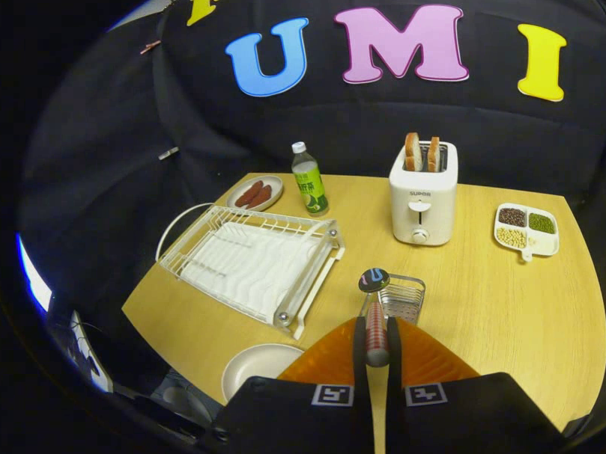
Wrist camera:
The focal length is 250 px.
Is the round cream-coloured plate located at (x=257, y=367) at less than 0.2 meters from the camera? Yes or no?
No.
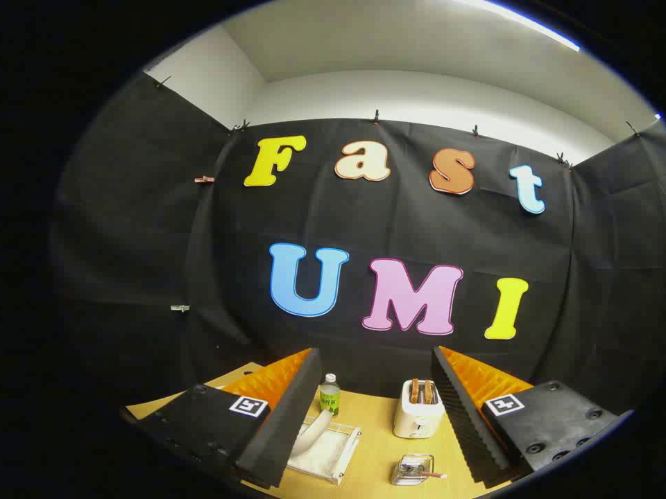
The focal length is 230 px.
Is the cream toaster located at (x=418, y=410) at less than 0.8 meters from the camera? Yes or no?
Yes.
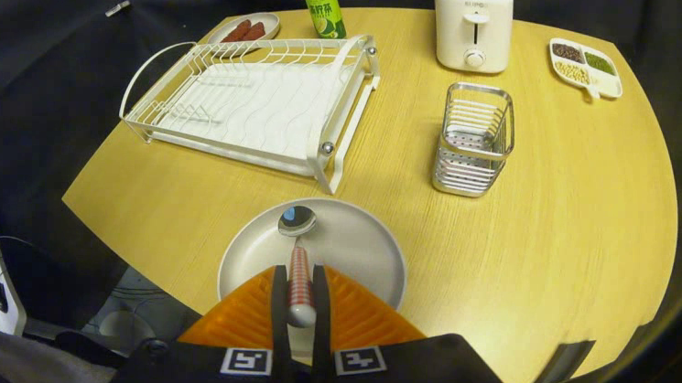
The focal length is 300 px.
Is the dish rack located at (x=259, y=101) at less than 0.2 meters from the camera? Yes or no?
No.
